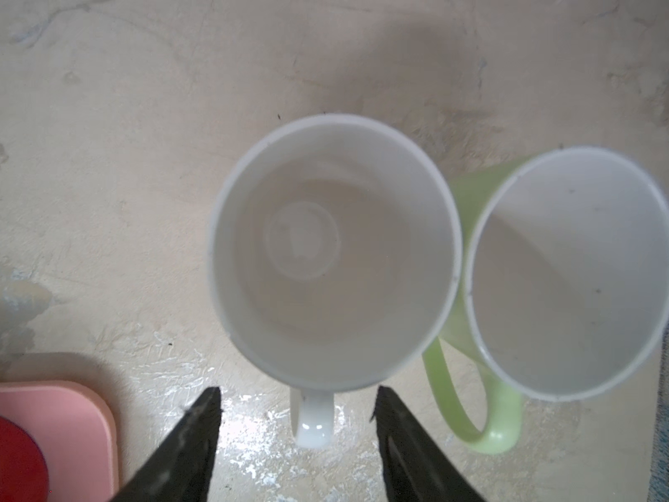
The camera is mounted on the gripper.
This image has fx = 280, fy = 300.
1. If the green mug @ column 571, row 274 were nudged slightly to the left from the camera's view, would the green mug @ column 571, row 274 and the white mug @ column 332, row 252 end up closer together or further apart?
closer together
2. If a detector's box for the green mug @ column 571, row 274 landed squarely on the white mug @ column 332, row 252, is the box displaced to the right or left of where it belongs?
left
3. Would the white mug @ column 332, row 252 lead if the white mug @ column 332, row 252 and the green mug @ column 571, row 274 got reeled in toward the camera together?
no
